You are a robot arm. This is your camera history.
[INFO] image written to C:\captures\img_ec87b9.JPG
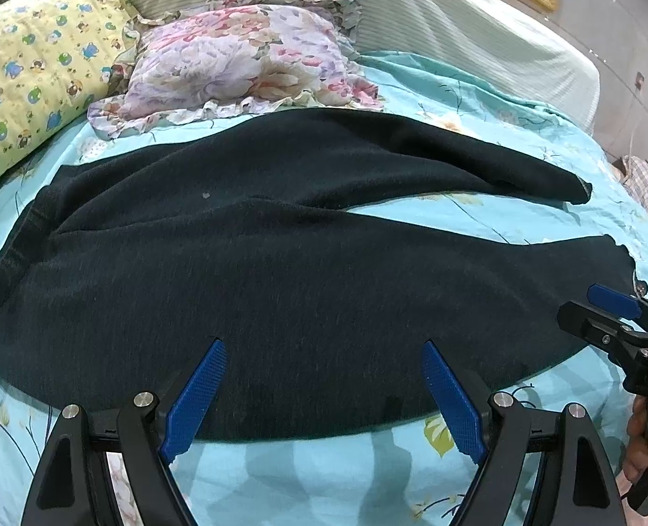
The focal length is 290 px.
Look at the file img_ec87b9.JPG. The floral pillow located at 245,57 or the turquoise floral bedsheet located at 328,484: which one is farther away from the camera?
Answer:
The floral pillow.
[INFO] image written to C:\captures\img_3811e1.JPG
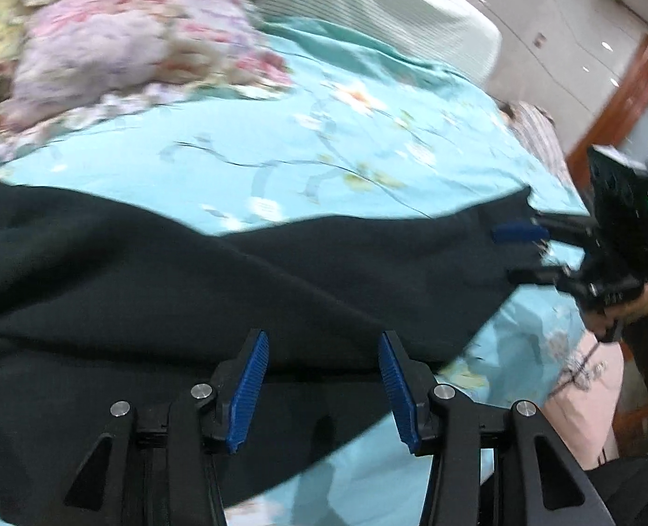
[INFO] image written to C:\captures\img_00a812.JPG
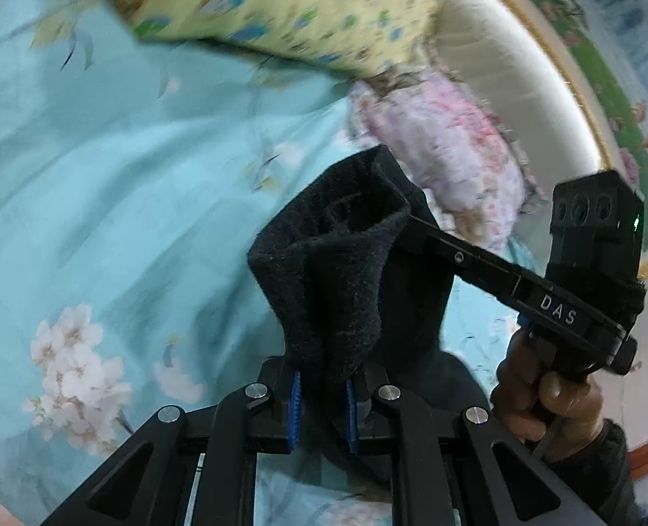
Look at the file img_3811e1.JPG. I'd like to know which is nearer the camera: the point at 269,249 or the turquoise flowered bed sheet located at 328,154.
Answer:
The point at 269,249.
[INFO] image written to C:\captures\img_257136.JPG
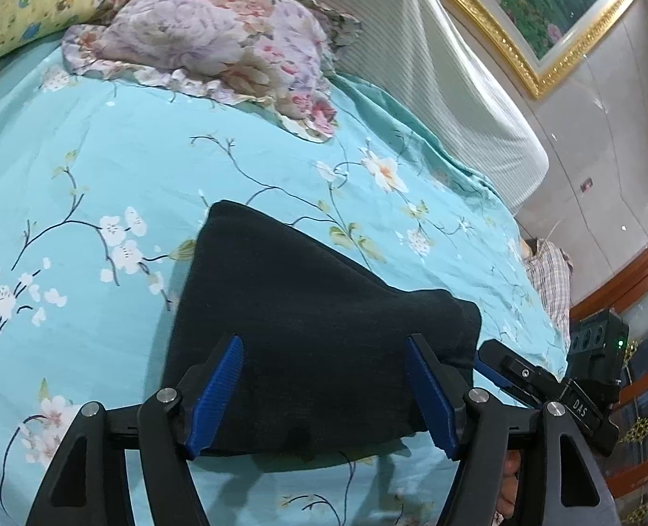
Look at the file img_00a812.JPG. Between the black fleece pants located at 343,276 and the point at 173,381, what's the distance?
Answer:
Around 9.6 cm.
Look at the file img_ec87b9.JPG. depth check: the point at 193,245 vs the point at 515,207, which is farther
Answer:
The point at 515,207.
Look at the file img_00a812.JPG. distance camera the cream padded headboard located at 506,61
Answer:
Around 36.9 cm.
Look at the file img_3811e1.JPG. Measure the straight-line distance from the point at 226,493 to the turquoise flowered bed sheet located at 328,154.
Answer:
Around 32.5 cm.
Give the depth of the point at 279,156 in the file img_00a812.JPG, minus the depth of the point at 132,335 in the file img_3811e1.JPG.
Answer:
8.8 cm.
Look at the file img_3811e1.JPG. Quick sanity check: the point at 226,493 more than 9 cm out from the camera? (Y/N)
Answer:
Y.
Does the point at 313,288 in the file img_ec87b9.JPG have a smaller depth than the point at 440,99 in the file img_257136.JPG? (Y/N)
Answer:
Y.
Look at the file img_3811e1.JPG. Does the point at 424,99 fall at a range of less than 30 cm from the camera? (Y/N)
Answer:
N.
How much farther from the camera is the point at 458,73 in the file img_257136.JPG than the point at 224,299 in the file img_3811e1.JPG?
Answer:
35.7 cm.
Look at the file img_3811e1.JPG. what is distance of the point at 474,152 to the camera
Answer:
Around 45.9 cm.
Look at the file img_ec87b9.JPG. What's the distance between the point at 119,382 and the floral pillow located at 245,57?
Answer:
Around 42.4 cm.
